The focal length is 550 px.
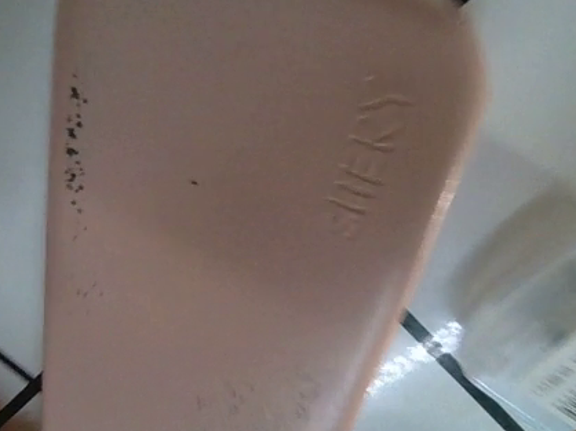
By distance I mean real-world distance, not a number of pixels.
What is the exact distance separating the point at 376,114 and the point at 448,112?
0.034 ft

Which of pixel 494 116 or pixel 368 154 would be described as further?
pixel 494 116

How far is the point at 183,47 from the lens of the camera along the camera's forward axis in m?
0.085

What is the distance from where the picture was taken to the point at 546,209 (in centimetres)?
11.6

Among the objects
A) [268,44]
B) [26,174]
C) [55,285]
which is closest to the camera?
[268,44]

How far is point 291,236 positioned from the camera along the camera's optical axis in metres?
0.093

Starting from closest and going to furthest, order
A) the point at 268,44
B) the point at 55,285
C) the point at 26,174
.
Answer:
the point at 268,44
the point at 55,285
the point at 26,174

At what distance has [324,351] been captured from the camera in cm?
10.0

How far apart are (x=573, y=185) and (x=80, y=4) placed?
0.321 feet

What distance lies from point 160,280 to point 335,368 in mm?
37

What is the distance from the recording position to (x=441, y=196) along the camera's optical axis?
8.6 centimetres

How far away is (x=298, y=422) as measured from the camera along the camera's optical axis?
0.109 meters

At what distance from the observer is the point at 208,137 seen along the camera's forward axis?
89 mm

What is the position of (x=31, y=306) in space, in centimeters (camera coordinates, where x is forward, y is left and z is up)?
(14.7, 7.1, -2.5)

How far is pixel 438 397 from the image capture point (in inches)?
5.46

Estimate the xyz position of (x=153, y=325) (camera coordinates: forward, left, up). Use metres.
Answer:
(0.106, 0.027, -0.022)

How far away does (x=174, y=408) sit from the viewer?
113 millimetres

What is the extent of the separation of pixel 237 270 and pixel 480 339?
2.65 inches

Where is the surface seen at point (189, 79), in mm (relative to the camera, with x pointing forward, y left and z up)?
(87, 15, 21)

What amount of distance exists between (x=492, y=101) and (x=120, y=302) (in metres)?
0.083

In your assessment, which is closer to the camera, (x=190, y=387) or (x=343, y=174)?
(x=343, y=174)

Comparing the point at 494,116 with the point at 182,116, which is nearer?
the point at 182,116

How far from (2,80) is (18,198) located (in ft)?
0.093
